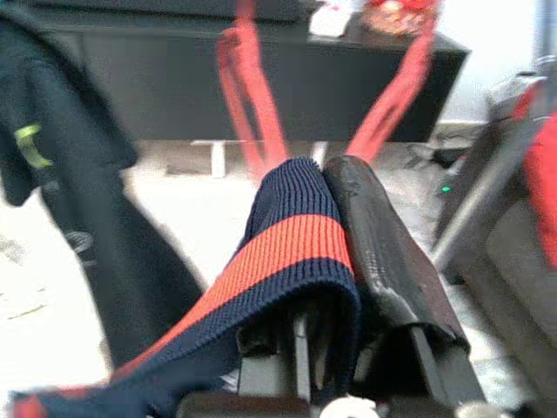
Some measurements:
pixel [26, 360] or pixel [15, 204] in front: pixel [15, 204]
camera range to pixel [163, 358] (mm): 104
depth separation pixel [276, 355] to pixel [414, 23] (mm): 1037
pixel [432, 321] range from camera (mm): 79
true distance pixel [276, 355] to pixel [414, 23] (mm): 1276
distance pixel [510, 338] to pixel [15, 204] (mm): 1111
pixel [510, 338] z-depth (mm): 903
